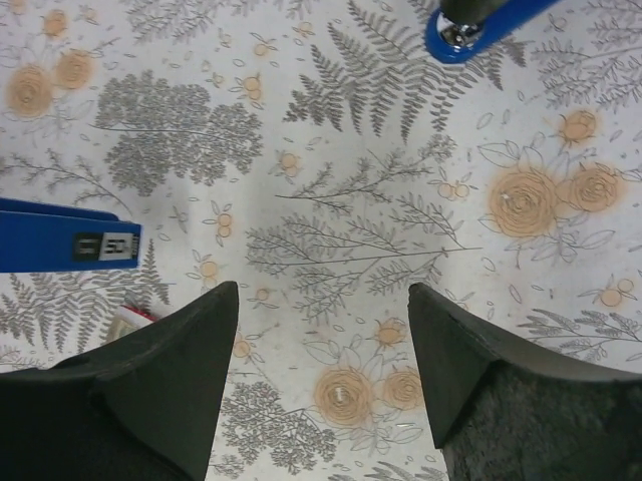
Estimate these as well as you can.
Of the point at column 184, row 132 and the point at column 64, row 376, the one in front from the camera's view is the point at column 64, row 376.
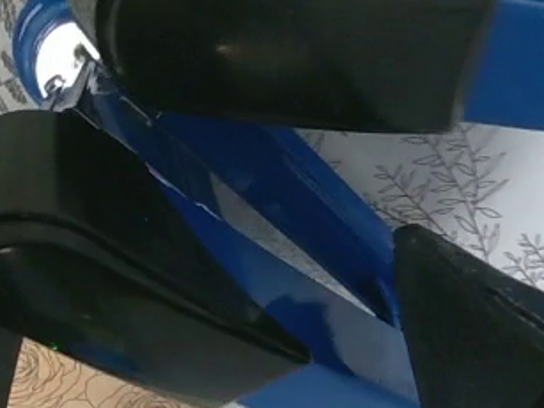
Of the point at column 22, row 102 and the point at column 369, row 204, the one in front from the camera's view is the point at column 22, row 102.
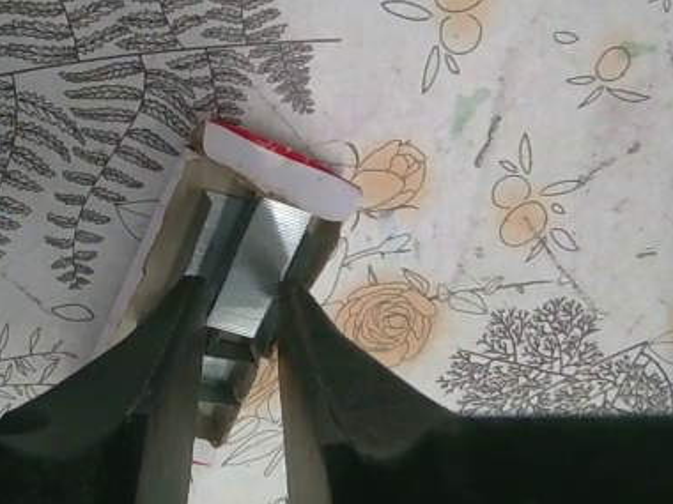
Of the point at column 541, row 131 and the point at column 475, row 365, the one in front from the camera's view is the point at column 541, row 131.
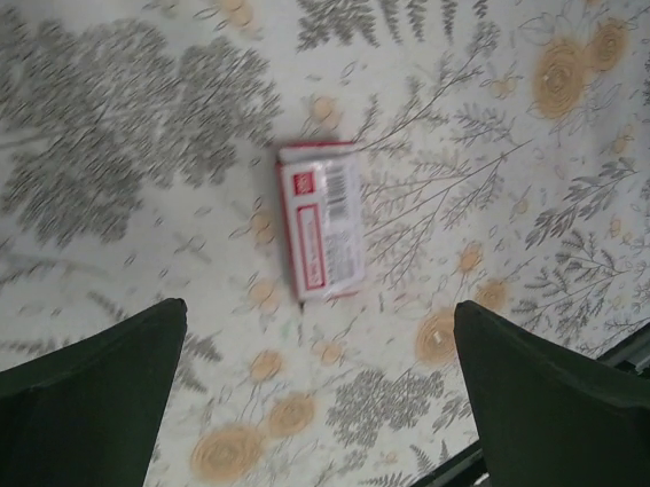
Of the point at column 282, row 456 and the point at column 263, row 285, the one in front from the camera's view is the point at column 263, row 285.
